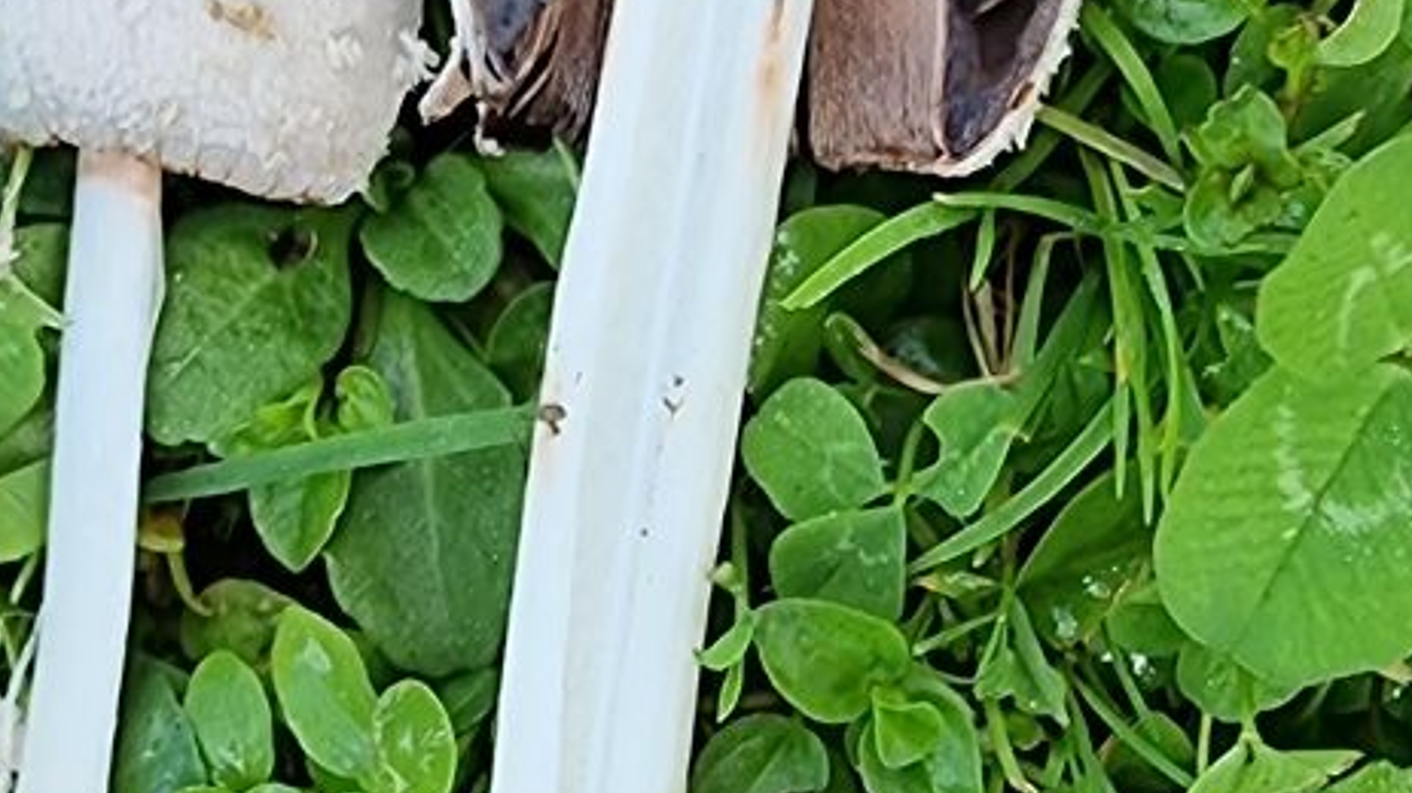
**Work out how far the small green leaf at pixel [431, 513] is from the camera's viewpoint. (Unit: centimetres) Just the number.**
27.6

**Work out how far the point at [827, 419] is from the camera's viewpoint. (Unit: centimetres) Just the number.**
26.7

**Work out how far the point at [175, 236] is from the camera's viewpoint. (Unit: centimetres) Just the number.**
28.0

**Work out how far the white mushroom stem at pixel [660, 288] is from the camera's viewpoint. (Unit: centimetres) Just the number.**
26.2

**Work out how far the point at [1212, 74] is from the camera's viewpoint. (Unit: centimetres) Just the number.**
27.4

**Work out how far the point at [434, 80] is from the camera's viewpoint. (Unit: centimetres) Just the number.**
27.4

